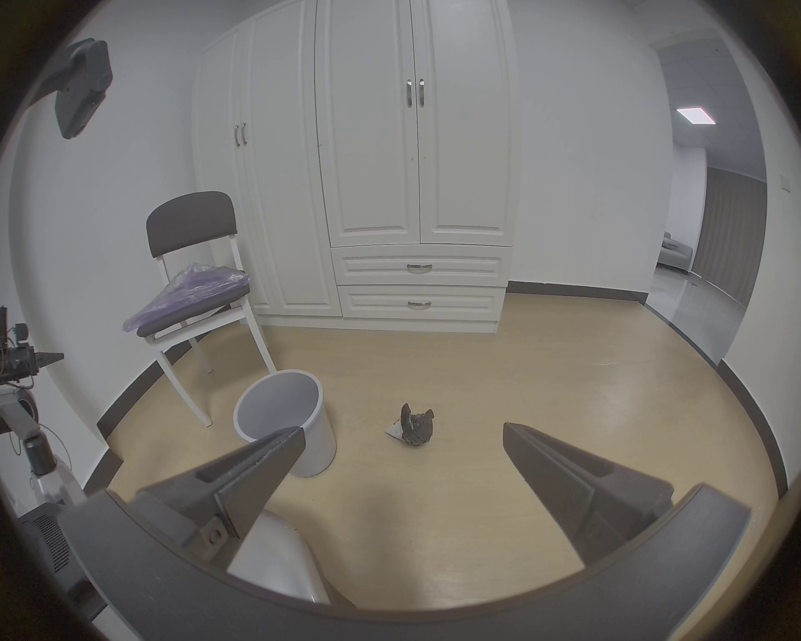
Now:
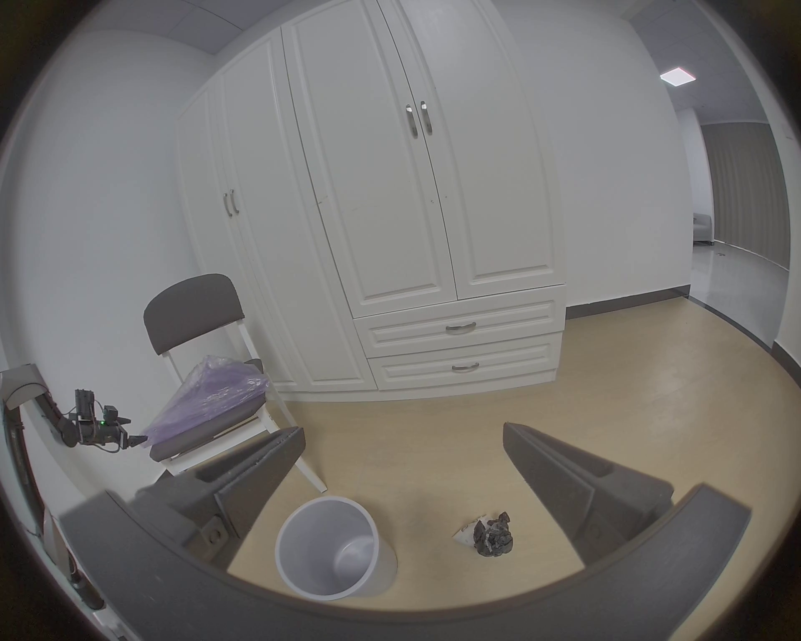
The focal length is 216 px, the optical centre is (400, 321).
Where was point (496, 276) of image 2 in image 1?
[454, 229]
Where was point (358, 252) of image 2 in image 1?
[345, 191]
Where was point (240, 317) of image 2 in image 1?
[233, 232]
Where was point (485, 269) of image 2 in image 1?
[446, 222]
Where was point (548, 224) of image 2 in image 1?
[505, 195]
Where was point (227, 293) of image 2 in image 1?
[226, 209]
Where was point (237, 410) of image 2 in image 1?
[225, 294]
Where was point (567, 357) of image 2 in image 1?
[512, 319]
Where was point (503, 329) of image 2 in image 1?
[454, 275]
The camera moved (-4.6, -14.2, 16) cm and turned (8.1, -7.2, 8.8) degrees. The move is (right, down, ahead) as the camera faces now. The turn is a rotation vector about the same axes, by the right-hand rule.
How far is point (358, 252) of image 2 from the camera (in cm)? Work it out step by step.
Same point in image 1: (345, 191)
Lens distortion: too large to triangulate
Depth ~ 71.8 cm
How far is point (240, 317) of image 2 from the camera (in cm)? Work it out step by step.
Same point in image 1: (233, 232)
Lens distortion: too large to triangulate
Depth ~ 69.2 cm
